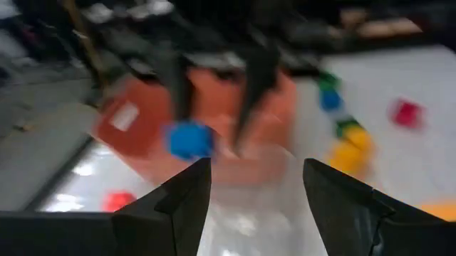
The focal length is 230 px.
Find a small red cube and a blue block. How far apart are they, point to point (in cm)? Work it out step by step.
Small red cube: at (407, 114), depth ≈ 34.2 cm
Blue block: at (189, 135), depth ≈ 17.3 cm
Offset in the image plane ≈ 29.9 cm
Depth offset = 34.2 − 17.3 = 16.9 cm
Distance = √(offset in the image plane² + depth offset²) = √(29.9² + 16.9²) = 34.3 cm
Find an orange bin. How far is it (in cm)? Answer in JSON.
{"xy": [137, 116], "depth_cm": 40.2}
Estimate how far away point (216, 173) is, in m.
0.316
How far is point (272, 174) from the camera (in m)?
0.327
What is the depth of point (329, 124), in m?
0.390
